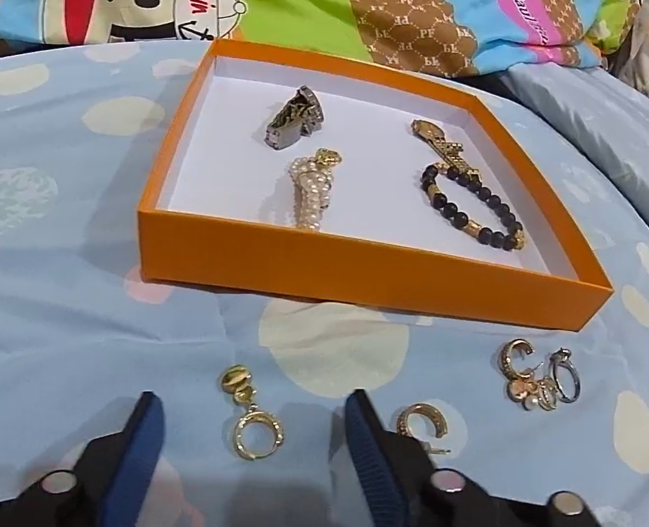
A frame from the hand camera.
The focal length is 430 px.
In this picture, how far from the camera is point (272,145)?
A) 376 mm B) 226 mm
B
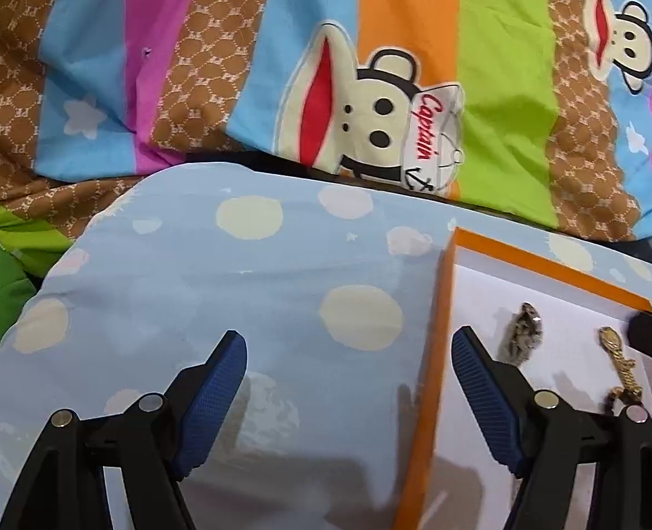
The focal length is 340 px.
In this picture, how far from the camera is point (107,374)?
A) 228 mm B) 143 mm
B
